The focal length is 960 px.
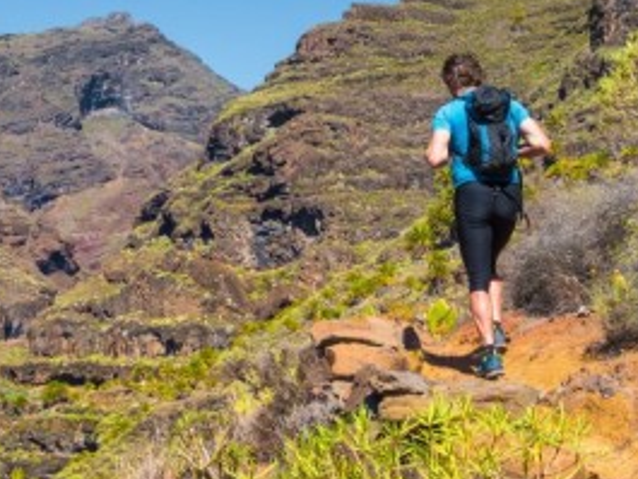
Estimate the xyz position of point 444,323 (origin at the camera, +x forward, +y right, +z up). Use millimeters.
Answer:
(8691, 1117, -762)

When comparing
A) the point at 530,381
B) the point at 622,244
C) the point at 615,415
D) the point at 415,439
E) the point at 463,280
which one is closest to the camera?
the point at 415,439

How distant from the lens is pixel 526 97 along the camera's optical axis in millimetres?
61177

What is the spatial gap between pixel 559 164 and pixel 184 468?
8.86 meters

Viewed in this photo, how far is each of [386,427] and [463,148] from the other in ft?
8.83

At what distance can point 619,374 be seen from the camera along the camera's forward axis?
612 cm

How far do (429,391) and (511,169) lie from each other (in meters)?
1.78

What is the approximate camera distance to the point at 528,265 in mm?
9391

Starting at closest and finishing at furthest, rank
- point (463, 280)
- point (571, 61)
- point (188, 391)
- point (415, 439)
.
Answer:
point (415, 439)
point (463, 280)
point (188, 391)
point (571, 61)

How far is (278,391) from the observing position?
7.72 meters

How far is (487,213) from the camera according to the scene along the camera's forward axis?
649 centimetres

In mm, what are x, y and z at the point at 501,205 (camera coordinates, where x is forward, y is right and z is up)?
(6530, 1222, 223)

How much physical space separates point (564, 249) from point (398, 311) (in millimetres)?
3749

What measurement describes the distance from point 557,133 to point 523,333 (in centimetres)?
2015

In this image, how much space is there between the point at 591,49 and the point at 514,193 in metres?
52.4

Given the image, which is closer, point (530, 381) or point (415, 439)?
point (415, 439)

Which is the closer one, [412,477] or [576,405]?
[412,477]

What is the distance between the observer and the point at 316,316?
17.7 metres

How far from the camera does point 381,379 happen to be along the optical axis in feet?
19.1

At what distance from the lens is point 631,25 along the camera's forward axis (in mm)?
52479

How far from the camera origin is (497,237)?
21.9 feet

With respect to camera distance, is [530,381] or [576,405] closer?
[576,405]

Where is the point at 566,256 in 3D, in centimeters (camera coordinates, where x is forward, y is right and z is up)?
(899, 228, -16)
